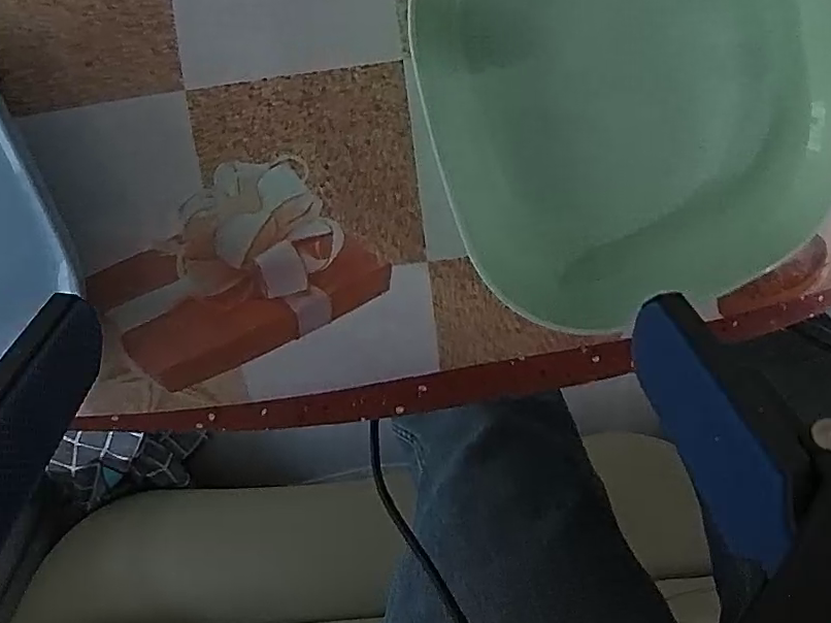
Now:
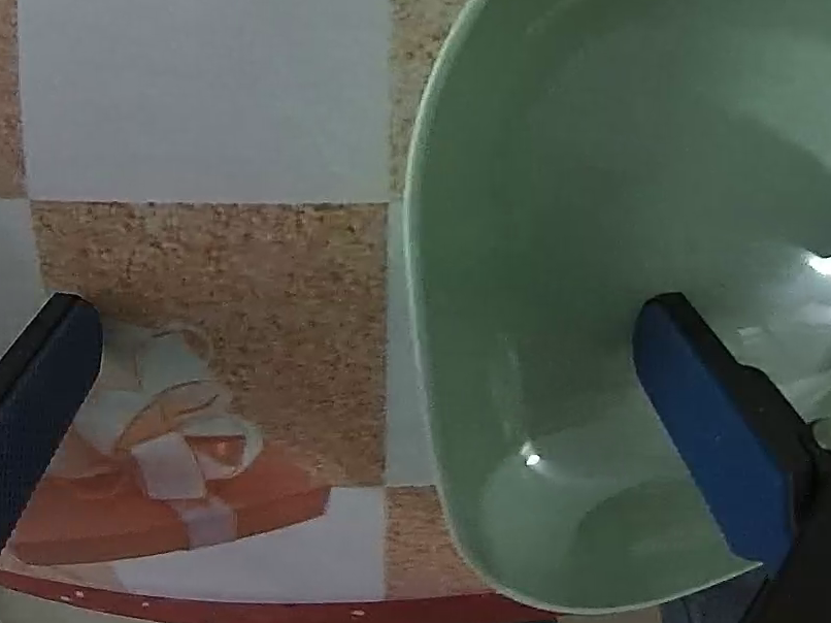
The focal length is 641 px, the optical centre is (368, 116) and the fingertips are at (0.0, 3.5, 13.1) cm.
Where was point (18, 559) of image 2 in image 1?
[162, 388]
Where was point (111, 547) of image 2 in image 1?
[243, 348]
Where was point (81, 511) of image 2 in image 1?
[219, 321]
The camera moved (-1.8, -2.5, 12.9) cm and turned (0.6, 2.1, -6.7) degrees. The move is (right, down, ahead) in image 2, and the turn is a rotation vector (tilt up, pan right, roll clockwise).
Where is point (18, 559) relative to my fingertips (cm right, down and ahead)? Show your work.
Match in image 1: (162, 388)
Lens distortion: too large to triangulate
Depth ≈ 11.8 cm
Right of the camera ≈ -9.1 cm
Down from the camera ≈ 11.5 cm
Offset = (right, down, depth) - fingertips = (-9.1, 11.5, 11.8) - (0.0, 3.5, 13.1) = (-9.1, 8.0, -1.3) cm
Between the fingers? no
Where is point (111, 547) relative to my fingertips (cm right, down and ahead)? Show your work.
Match in image 1: (243, 348)
Lens distortion: too large to triangulate
Depth ≈ 11.6 cm
Right of the camera ≈ -6.0 cm
Down from the camera ≈ 10.1 cm
Offset = (right, down, depth) - fingertips = (-6.0, 10.1, 11.6) - (0.0, 3.5, 13.1) = (-6.0, 6.6, -1.5) cm
Between the fingers? no
